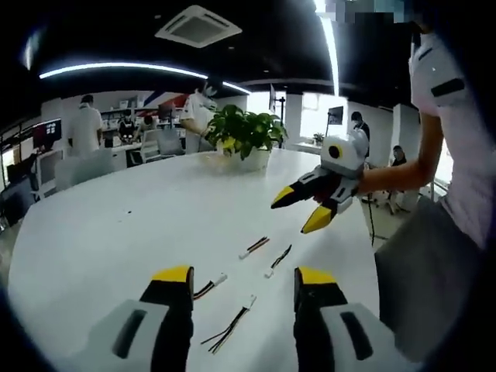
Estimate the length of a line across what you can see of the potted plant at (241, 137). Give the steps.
Real size ≈ 24.0 cm
Edges: (229, 156), (258, 113)
Size in the image = sqrt((258 - 229)^2 + (156 - 113)^2) = 52 px
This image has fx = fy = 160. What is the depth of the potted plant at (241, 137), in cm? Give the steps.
Depth = focal length * real size / size in the image = 160 * 24.0 / 52 = 73.8 cm
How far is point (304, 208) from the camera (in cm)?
45.9
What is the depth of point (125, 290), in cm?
16.1
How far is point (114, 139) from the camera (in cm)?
371.8
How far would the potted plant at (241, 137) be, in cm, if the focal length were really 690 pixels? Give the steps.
Depth = focal length * real size / size in the image = 690 * 24.0 / 52 = 318.5 cm
